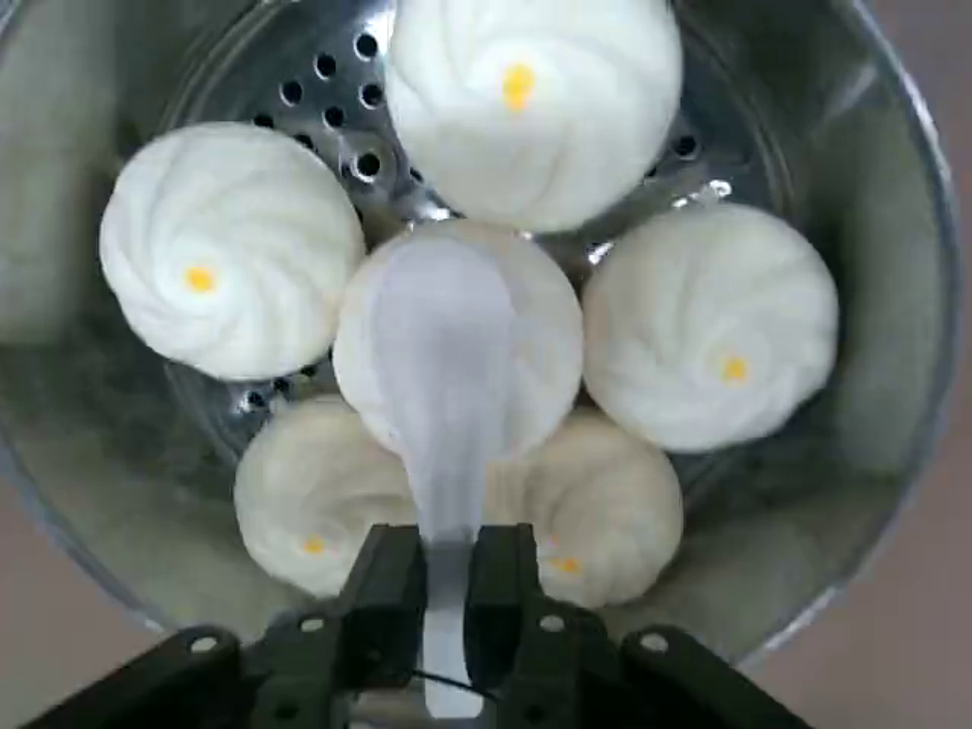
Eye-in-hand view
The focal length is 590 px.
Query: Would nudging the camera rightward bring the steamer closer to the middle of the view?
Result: yes
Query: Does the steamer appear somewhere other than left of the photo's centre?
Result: yes
